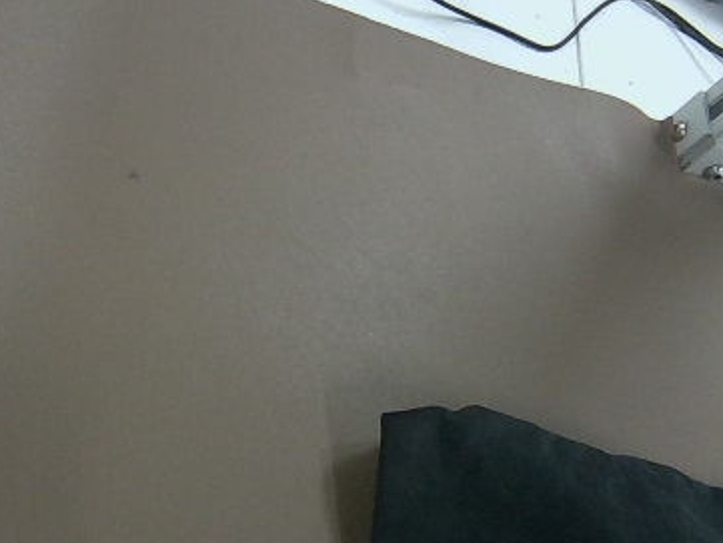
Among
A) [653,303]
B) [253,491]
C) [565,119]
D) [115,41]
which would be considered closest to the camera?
[253,491]

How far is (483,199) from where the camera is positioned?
0.397 m

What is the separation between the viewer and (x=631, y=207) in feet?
1.421

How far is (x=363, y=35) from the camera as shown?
0.414 m

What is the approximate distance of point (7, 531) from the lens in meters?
0.255

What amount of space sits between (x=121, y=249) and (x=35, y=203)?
3.2 centimetres

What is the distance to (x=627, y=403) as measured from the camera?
37.8 cm

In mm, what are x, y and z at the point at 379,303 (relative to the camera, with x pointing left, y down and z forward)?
(-7, 12, 349)

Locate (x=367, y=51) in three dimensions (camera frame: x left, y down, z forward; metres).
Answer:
(-0.002, -0.095, 0.410)

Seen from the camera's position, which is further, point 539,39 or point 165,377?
point 539,39

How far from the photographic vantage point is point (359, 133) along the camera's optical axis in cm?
38.6

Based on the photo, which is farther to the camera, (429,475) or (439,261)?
(439,261)

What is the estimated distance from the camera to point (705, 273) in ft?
1.422

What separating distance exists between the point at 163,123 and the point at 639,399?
0.217 metres

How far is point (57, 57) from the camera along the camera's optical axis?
1.116 ft

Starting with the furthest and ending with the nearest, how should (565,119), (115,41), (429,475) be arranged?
(565,119), (115,41), (429,475)

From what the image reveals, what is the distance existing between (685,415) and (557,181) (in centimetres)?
11.5

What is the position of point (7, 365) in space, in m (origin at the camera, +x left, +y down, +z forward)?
(0.108, 0.029, 0.278)

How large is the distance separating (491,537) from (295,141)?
0.167 metres

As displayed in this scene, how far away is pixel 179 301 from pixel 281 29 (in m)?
0.141

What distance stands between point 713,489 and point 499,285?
0.114 metres

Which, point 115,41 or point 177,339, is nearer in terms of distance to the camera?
point 177,339

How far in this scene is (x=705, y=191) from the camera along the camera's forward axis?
45.9 cm
